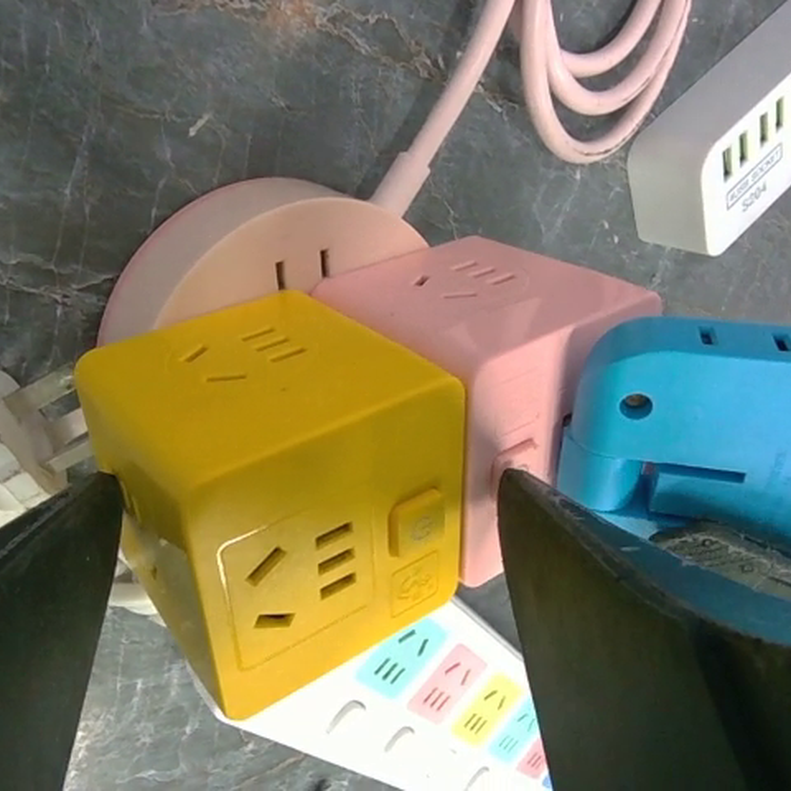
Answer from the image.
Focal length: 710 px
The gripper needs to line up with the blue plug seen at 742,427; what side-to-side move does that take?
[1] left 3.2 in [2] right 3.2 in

[2]

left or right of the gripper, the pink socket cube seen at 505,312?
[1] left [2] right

[2]

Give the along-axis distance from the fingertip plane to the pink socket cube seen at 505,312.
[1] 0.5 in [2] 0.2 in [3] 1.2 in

[3]

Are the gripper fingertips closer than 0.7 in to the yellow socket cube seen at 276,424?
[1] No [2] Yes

[1]

